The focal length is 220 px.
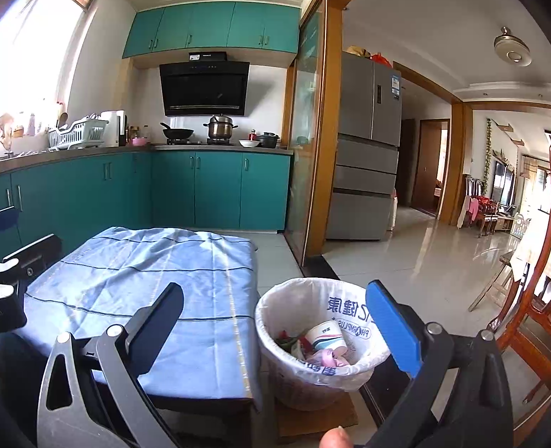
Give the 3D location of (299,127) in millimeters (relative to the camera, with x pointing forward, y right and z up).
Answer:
(1770, 205, 832)

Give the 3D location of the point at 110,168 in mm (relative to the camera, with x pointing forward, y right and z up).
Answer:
(1033, -1013, 337)

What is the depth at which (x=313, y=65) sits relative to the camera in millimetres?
1330

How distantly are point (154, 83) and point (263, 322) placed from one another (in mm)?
2662

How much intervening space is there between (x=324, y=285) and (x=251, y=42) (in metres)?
2.133

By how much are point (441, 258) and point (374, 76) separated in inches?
77.09

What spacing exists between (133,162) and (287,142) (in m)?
1.486

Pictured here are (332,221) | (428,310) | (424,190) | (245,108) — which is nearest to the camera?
(428,310)

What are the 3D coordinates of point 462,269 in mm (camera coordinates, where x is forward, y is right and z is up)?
(1579, 1878, -470)

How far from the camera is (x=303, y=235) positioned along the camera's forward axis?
60.82 inches

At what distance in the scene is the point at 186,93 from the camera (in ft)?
5.895

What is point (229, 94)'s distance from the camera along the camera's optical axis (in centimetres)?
189.2

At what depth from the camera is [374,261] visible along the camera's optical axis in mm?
1704

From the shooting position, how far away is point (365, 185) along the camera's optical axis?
1884 millimetres

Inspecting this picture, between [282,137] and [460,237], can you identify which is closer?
[282,137]

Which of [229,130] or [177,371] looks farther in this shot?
[229,130]

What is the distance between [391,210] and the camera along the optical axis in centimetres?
235.8

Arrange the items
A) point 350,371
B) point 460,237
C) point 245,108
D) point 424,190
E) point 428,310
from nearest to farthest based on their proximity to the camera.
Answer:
point 350,371
point 428,310
point 245,108
point 460,237
point 424,190

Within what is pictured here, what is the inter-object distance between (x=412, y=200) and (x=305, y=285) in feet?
15.272

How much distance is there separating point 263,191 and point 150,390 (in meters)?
1.832

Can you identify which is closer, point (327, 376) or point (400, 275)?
point (327, 376)

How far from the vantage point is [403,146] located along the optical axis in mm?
4127

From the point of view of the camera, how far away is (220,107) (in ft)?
6.553
